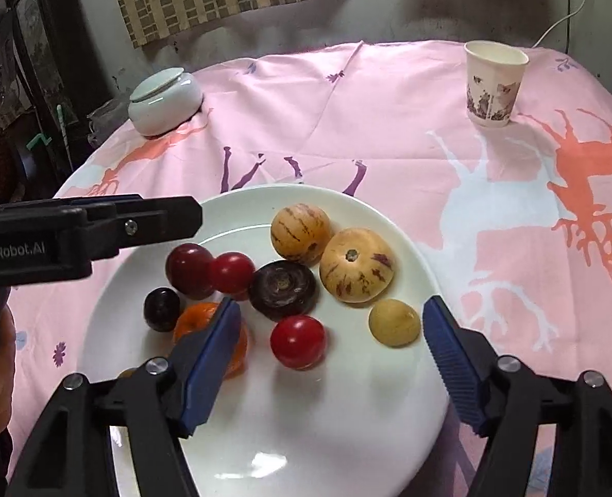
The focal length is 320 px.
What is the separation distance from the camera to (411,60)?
0.42 m

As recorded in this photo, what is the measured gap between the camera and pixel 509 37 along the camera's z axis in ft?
2.21

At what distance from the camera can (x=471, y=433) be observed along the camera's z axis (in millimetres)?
134

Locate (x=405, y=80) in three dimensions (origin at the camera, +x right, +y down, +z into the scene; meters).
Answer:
(0.136, -0.233, 0.380)

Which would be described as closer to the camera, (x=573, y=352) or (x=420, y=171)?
(x=573, y=352)

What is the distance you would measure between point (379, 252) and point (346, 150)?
0.561 ft

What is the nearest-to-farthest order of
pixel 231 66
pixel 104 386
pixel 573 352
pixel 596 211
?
pixel 104 386, pixel 573 352, pixel 596 211, pixel 231 66

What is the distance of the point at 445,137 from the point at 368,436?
279 mm

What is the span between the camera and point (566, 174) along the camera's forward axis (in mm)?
206

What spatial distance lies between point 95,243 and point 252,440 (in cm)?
13.9

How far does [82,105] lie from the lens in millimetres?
1207

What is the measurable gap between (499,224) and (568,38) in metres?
0.97

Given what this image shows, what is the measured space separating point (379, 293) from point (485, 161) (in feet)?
0.57

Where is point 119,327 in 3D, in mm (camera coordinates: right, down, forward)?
(-152, 66, 220)

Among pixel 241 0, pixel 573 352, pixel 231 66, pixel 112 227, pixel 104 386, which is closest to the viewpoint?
pixel 104 386

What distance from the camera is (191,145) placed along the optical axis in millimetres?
407

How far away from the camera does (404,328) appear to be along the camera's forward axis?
161mm

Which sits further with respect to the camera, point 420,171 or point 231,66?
point 231,66

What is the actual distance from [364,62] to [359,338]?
0.44 meters

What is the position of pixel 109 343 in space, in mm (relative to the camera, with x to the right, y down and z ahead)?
(-156, 78, 209)

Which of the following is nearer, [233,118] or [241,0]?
[233,118]

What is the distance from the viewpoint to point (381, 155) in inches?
11.55

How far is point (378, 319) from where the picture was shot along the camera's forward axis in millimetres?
166
